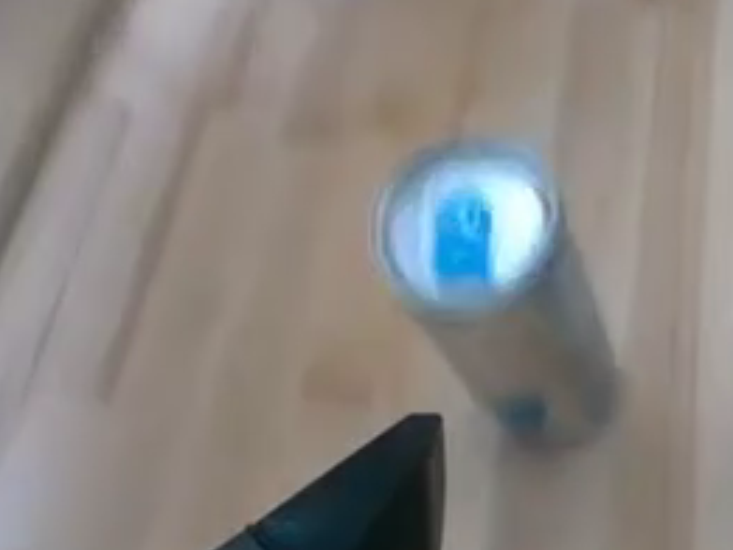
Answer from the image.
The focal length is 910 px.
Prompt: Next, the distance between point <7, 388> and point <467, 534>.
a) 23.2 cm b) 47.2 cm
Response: a

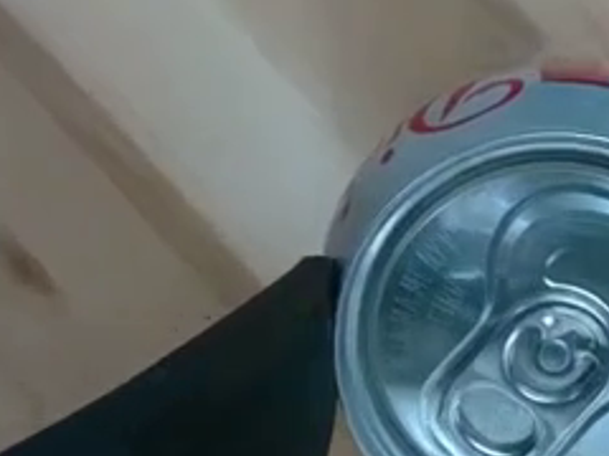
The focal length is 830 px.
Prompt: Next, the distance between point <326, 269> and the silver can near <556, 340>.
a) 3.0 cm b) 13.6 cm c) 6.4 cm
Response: a

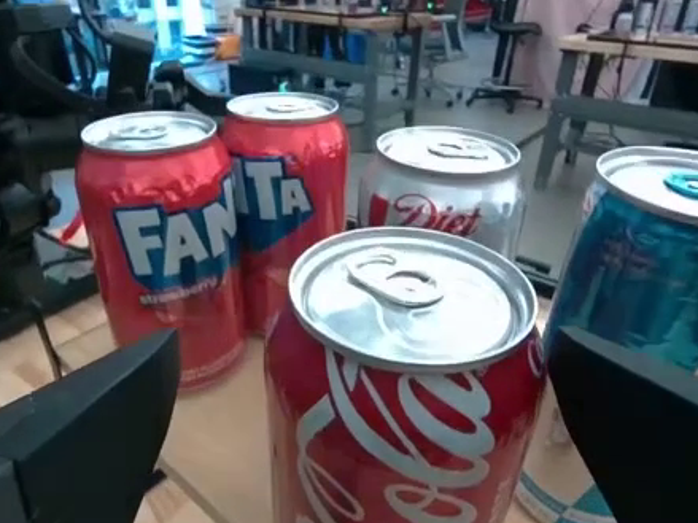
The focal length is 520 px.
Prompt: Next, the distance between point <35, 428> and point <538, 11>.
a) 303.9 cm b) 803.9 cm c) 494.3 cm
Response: c

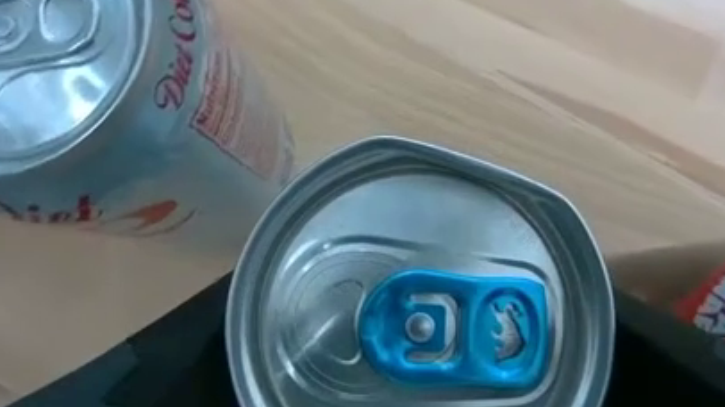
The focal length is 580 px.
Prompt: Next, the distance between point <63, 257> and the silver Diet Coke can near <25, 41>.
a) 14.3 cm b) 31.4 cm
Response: a

